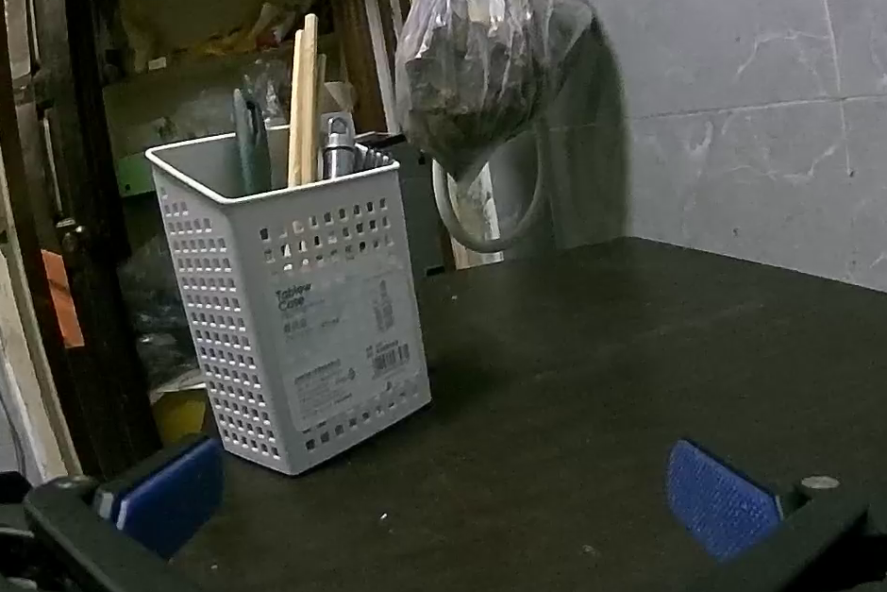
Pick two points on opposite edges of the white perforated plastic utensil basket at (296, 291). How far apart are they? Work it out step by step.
True size ≈ 12.4 cm
Opposite edges: (189, 319), (409, 265)
Apparent size = √((409 - 189)² + (319 - 265)²) = 227 px
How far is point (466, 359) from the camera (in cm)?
48.0
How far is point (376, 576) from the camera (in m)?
0.243
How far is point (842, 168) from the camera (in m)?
0.465
